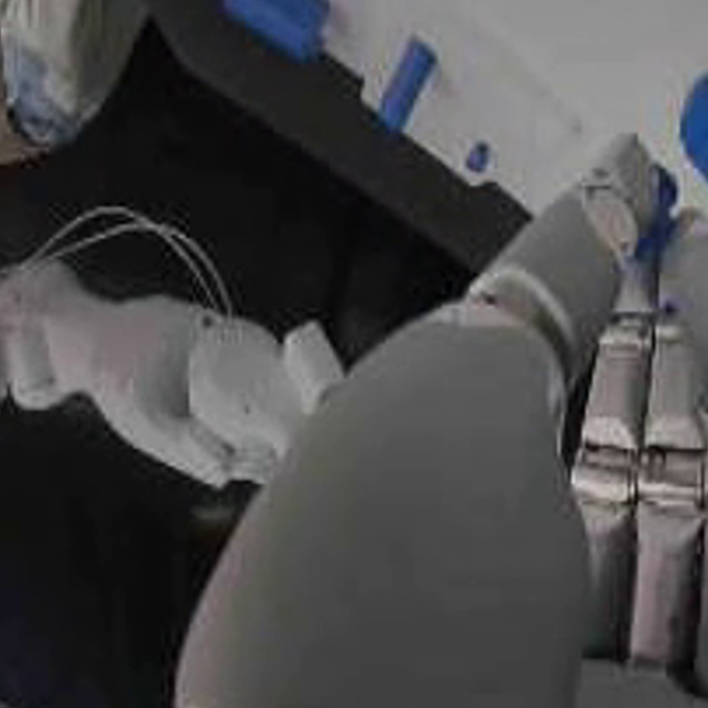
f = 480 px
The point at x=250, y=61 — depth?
approximately 19.8 in
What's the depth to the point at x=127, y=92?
approximately 29.6 in
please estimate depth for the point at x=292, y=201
approximately 30.9 in
